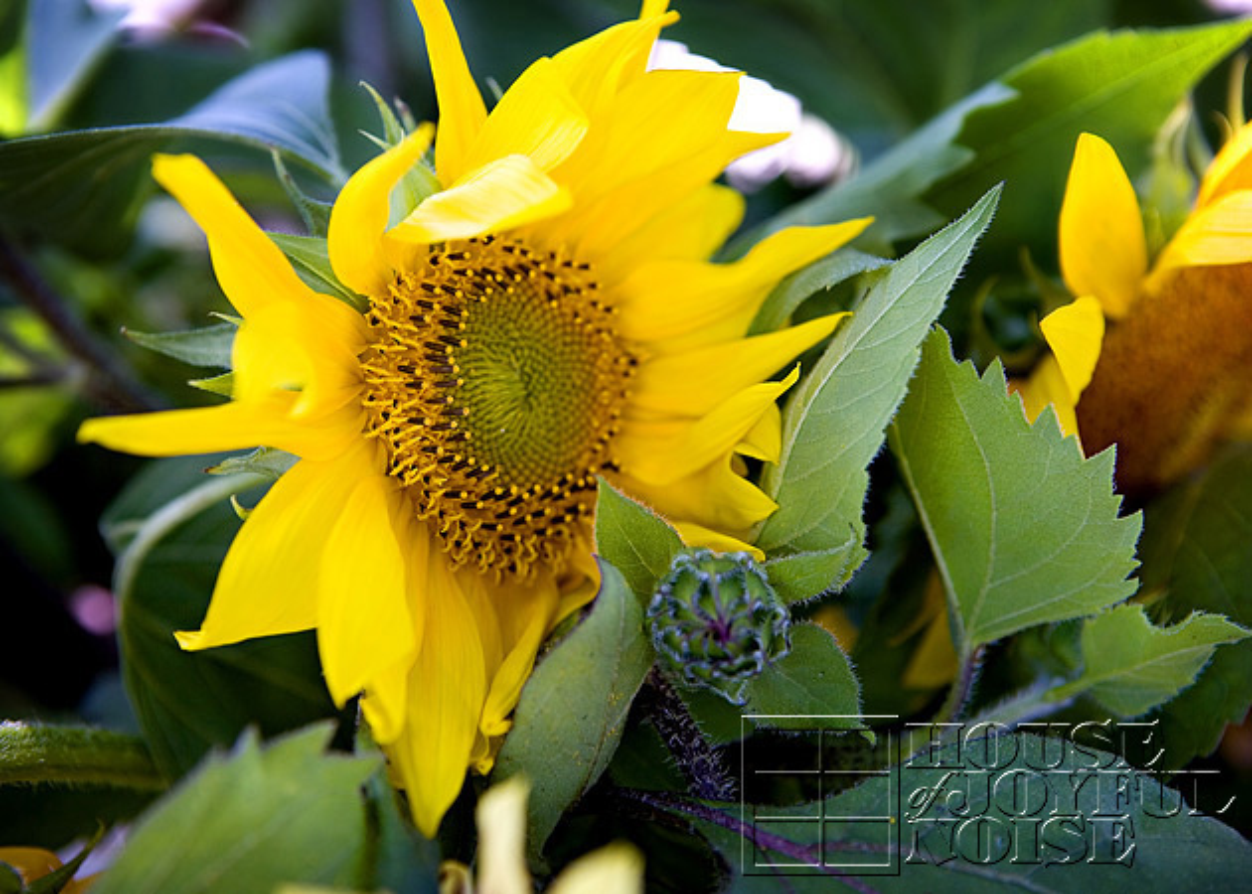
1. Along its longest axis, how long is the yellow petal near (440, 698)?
Roughly 4.7 centimeters.
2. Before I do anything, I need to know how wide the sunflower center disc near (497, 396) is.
Roughly 6.1 centimeters.
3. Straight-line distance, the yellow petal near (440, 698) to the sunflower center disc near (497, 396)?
Roughly 5.8 centimeters.
